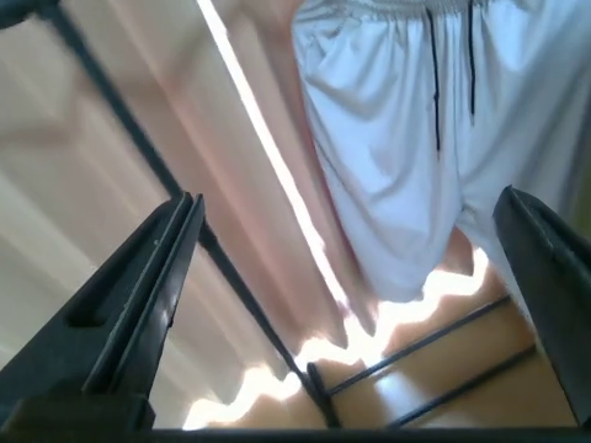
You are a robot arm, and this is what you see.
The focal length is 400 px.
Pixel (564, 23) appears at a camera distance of 0.42 m.
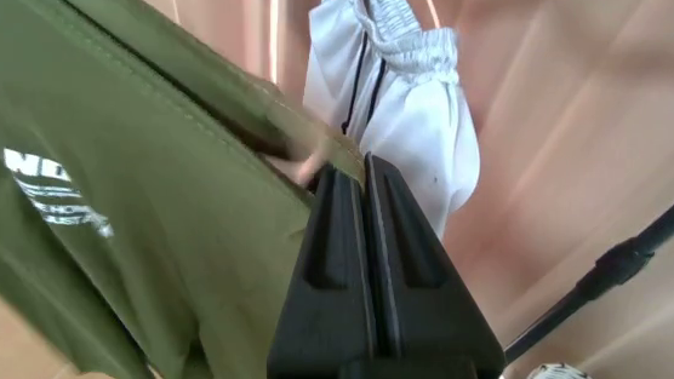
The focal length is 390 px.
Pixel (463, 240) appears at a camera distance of 0.84 m.
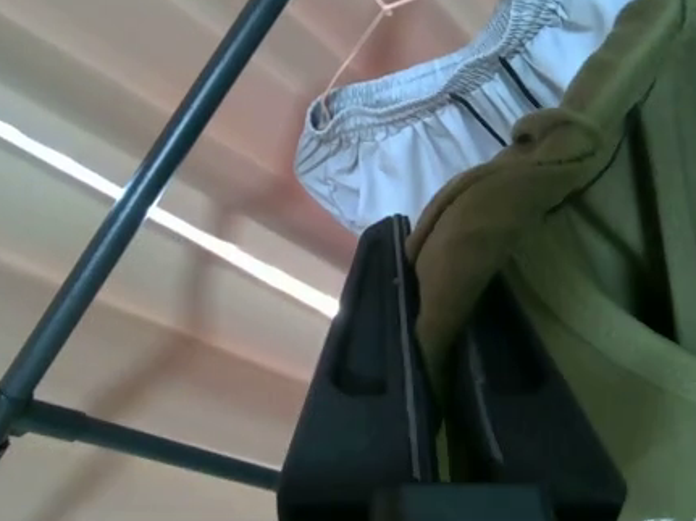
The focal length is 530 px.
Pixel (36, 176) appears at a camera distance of 0.48 m.
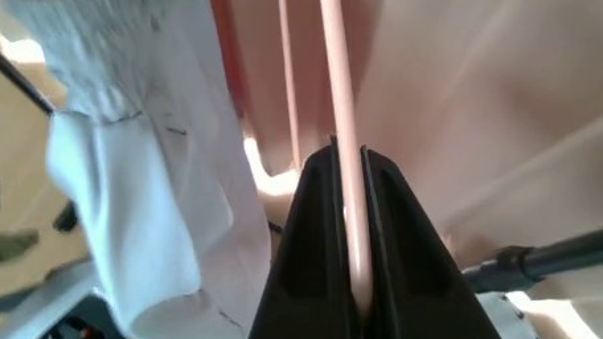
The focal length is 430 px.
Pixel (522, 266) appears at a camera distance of 0.28 m.
